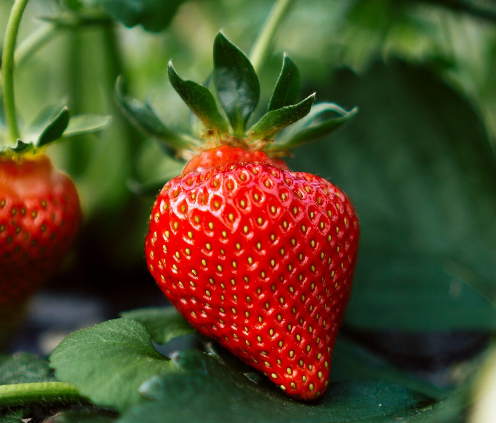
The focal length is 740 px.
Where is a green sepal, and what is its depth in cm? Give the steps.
Position in the image: (235, 83)
Opposite edges: (221, 32), (243, 134)
Size in pixels = √((243 − 221)² + (134 − 32)²) = 104 px
Actual size ≈ 1.7 cm
Distance = focal length × actual size / size in pixels = 740 × 1.7 / 104 = 12.1 cm
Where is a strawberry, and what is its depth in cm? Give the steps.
Position in the image: (253, 225)
Opposite edges: (218, 34), (292, 396)
Size in pixels = √((292 − 218)² + (396 − 34)²) = 369 px
Actual size ≈ 5.6 cm
Distance = focal length × actual size / size in pixels = 740 × 5.6 / 369 = 11.2 cm
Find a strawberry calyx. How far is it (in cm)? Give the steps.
Position in the image: (238, 109)
Opposite edges: (119, 105), (355, 113)
Size in pixels = √((355 − 119)² + (113 − 105)²) = 236 px
Actual size ≈ 3.8 cm
Distance = focal length × actual size / size in pixels = 740 × 3.8 / 236 = 11.9 cm
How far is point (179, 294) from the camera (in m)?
0.12
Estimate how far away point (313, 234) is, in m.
0.11
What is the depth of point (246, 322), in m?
0.11
